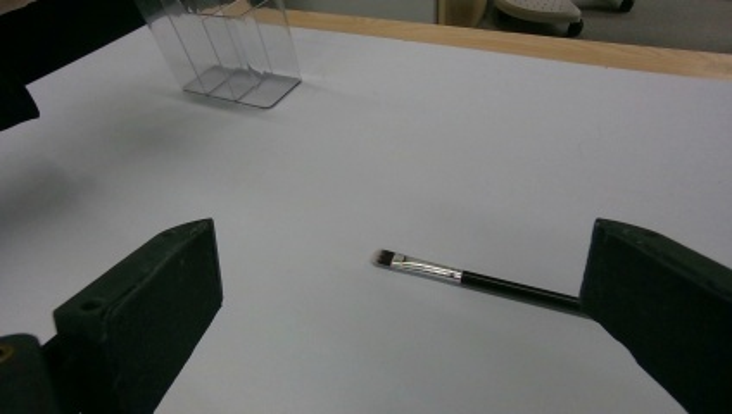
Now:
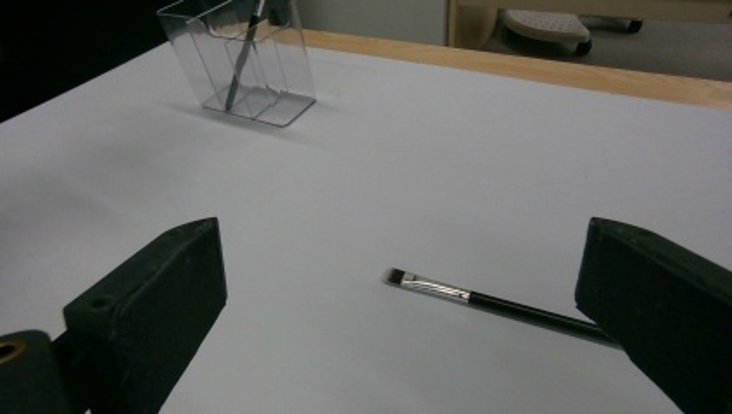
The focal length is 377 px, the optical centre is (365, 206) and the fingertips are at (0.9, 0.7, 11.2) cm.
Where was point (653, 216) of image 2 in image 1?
[650, 191]
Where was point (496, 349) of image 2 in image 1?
[489, 329]
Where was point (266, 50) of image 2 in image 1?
[248, 31]
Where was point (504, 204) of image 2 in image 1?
[496, 183]
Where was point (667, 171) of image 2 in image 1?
[663, 145]
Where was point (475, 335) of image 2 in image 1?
[467, 315]
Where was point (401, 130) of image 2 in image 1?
[390, 109]
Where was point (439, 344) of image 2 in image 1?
[431, 326]
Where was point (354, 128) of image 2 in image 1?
[341, 108]
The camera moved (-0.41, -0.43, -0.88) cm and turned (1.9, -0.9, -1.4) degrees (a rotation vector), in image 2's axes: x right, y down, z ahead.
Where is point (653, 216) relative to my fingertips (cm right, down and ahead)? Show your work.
In image 1: (650, 191)
Lens distortion: small
Corrected for the turn = (650, 191) rotated by (-1.9, 0.9, 1.4) degrees = (659, 211)
Parallax in x = 659 - 653 = 6 px, too small to triangulate
Depth ≈ 24.5 cm
Right of the camera ≈ 19.0 cm
Down from the camera ≈ 0.7 cm
From the fingertips = (right, down, depth) - fingertips = (19.0, 0.7, 24.5) - (0.9, 0.7, 11.2) = (18.1, 0.0, 13.3) cm
Would closing now pinch that exact spot? no
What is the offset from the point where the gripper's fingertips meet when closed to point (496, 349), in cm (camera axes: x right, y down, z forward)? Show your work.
In image 1: (489, 329)
Lens distortion: small
Corrected for the turn = (489, 329) rotated by (-1.9, 0.9, 1.4) degrees = (494, 347)
Parallax in x = 494 - 496 = -2 px, too small to triangulate
Depth ≈ 19.6 cm
Right of the camera = (x - centre x) × depth / focal length = (496 - 365) × 19.6 / 377 = 6.8 cm
Down from the camera = (y - centre y) × depth / focal length = (349 - 206) × 19.6 / 377 = 7.4 cm
From the fingertips = (right, down, depth) - fingertips = (6.8, 7.4, 19.6) - (0.9, 0.7, 11.2) = (5.9, 6.7, 8.4) cm
Would closing now pinch that exact spot? no
